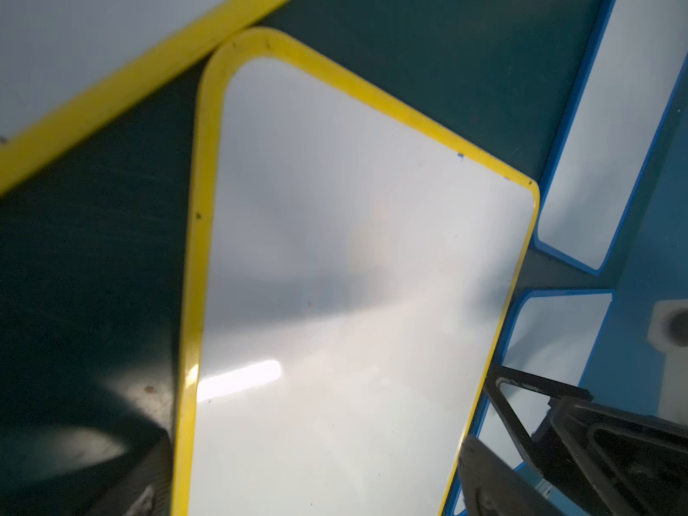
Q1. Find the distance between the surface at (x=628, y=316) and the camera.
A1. Maybe 0.415 m.

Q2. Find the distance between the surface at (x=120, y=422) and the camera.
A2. Maybe 0.075 m.

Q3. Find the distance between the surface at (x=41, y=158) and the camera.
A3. Maybe 0.054 m.

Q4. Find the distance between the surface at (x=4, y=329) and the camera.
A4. Maybe 0.056 m.

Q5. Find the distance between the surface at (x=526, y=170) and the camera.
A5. Maybe 0.183 m.

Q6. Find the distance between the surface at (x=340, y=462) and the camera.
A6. Maybe 0.143 m.

